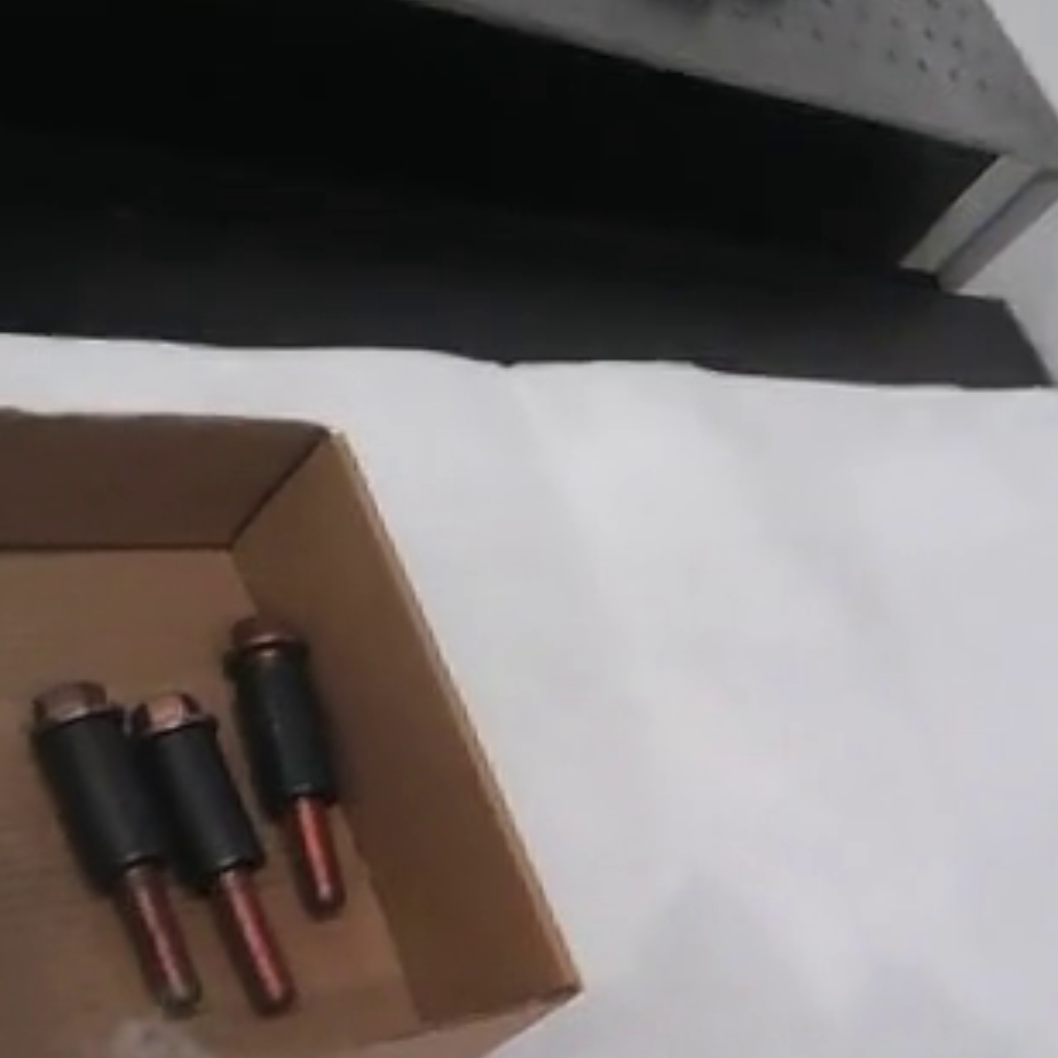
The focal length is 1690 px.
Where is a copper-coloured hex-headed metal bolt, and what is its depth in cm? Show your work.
Pixel: (77, 736)
Edge pixels: (58, 685), (187, 1011)
Apparent span = √((187 − 58)² + (1011 − 685)²) = 351 px
Real span ≈ 7.5 cm
Depth = focal length × real span / apparent span = 1690 × 7.5 / 351 = 36.1 cm
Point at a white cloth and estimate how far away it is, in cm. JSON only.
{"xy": [912, 781], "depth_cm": 55.2}
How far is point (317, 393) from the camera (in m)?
0.474
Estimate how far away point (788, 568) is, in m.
0.570
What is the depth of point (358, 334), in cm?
50.2
